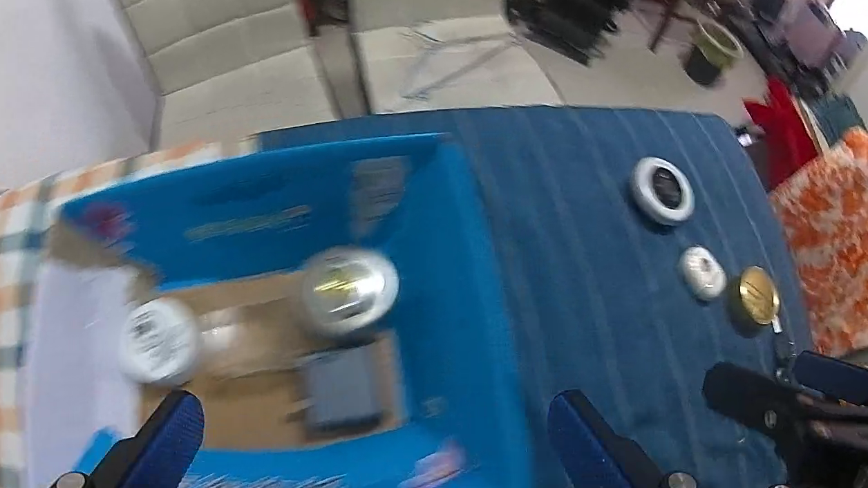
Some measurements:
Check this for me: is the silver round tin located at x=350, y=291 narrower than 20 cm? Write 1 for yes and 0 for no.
1

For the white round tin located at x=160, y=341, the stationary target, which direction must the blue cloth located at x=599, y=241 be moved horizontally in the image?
Left

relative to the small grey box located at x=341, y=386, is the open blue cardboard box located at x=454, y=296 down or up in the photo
Up

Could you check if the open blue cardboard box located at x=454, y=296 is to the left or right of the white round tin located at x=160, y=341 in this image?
Right

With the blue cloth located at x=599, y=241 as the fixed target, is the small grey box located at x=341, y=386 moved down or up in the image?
Up

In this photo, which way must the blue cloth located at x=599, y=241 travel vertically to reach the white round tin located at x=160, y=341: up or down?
Down

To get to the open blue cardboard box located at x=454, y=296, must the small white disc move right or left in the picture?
Left

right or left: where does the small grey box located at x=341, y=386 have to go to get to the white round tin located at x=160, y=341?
Left

